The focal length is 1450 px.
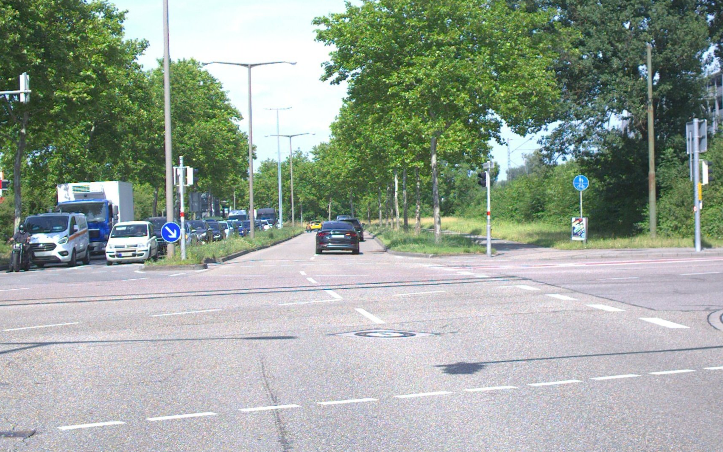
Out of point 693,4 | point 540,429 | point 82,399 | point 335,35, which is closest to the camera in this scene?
point 540,429

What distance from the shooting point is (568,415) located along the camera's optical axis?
1039 cm

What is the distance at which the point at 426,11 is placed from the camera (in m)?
57.7

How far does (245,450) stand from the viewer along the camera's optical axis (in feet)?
29.5

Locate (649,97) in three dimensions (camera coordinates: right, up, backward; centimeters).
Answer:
(1250, 553, -6300)

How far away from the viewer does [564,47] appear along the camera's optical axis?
64421 millimetres

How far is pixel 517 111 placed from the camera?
56934mm

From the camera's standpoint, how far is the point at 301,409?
1068 centimetres

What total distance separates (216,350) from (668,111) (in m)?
55.3

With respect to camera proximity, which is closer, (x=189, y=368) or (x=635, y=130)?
(x=189, y=368)

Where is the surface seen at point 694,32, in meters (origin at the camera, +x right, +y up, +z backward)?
(14.45, 8.36, -62.99)

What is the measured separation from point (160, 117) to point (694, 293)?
55980mm

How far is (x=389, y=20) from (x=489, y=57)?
5.14m

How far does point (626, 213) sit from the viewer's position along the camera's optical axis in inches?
2968

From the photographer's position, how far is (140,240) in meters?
51.1

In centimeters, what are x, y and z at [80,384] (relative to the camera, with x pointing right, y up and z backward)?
(-239, -134, -1234)

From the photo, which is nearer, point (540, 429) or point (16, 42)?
point (540, 429)

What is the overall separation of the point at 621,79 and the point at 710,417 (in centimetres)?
5392

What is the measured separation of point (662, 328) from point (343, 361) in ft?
18.0

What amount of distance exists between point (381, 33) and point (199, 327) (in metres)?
41.1

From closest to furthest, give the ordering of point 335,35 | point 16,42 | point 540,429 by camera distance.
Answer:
point 540,429 → point 16,42 → point 335,35

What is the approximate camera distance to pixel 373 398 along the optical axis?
1139 centimetres

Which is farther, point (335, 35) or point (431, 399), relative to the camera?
point (335, 35)
